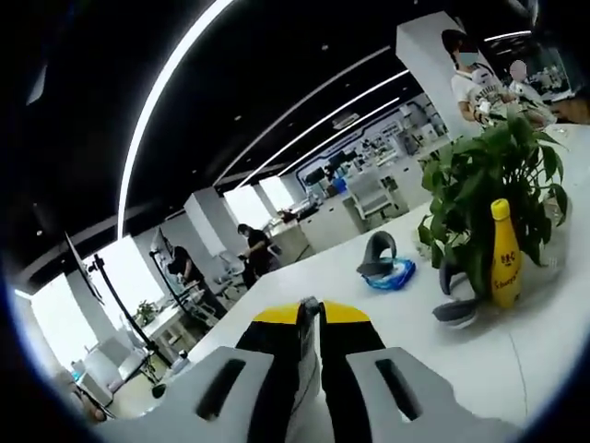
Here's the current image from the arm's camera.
**is the blue-and-grey headset at (385, 266) further away than 1 ft from cam
Reply YES or NO.**
YES.

**The blue-and-grey headset at (385, 266) to the point at (253, 271), how far? Use feet. Reply in plain English.**
~9.1 ft

**Looking at this photo, would you say the point at (431, 227) is nearer to the camera than the point at (377, 216)? Reply YES or NO.**
YES.

**Of the point at (177, 316) and the point at (204, 205), which has the smaller depth? Reply in plain English.**
The point at (177, 316) is the nearer one.

